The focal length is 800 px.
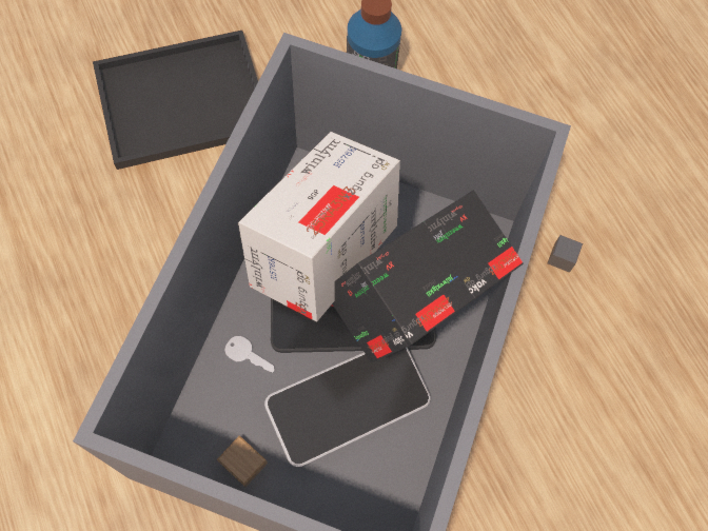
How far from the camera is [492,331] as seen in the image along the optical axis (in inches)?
23.43

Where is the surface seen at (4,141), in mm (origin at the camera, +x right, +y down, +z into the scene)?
(-367, -130, 839)

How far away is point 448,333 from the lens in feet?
2.513

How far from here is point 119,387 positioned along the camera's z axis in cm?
57.3

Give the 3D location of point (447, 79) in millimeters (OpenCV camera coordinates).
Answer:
(104, -208, 888)

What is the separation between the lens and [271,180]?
2.585ft

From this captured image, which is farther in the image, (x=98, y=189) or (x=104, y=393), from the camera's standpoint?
(x=98, y=189)

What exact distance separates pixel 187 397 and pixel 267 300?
0.119 m

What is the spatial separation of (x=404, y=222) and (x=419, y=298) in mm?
249

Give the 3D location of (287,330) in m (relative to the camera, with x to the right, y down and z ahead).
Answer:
(-0.063, 0.061, 0.754)

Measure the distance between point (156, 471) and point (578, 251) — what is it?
1.494ft

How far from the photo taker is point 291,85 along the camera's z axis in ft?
2.426

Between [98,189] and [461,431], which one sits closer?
[461,431]

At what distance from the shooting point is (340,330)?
0.755 m

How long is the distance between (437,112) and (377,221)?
131mm

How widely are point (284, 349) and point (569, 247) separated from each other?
0.971 feet

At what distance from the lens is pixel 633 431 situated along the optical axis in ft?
2.417

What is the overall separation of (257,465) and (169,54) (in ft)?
1.528

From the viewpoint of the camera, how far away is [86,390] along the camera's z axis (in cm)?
73.6

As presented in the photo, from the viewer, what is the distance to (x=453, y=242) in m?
0.596
